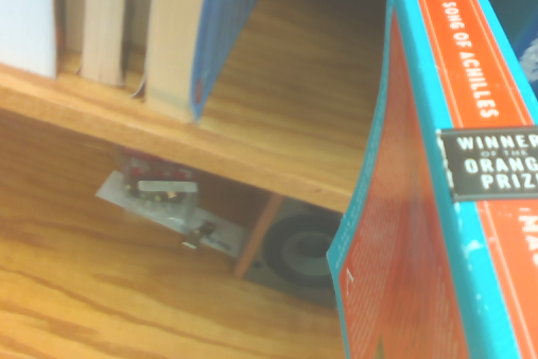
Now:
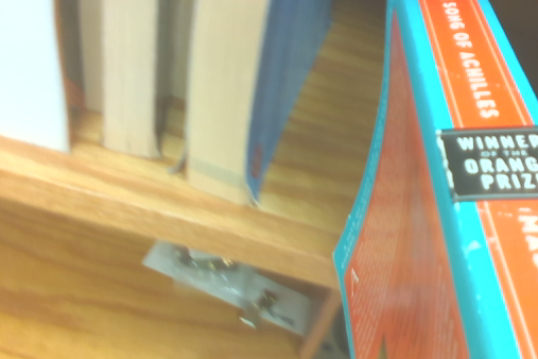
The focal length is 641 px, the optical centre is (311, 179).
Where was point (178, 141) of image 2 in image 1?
[137, 76]
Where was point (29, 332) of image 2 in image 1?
out of view
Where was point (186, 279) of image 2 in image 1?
[135, 208]
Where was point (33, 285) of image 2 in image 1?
out of view
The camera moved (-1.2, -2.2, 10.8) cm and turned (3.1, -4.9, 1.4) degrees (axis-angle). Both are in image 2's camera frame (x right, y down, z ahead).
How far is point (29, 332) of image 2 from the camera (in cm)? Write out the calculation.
Same point in image 1: out of view, so can't triangulate
Depth by eye ≈ 55.4 cm
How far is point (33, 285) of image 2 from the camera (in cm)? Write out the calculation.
Same point in image 1: out of view, so can't triangulate
Depth by eye ≈ 58.6 cm
